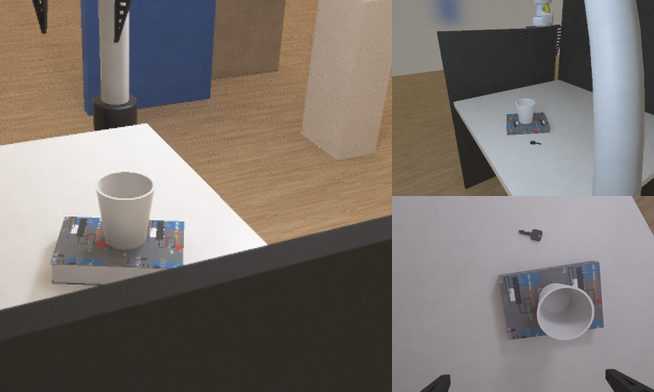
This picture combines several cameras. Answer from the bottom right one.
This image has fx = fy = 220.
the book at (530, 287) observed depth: 389 millimetres.
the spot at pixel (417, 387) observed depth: 462 millimetres.
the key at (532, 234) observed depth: 397 millimetres.
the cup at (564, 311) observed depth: 389 millimetres.
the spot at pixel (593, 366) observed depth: 463 millimetres.
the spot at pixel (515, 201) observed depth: 387 millimetres.
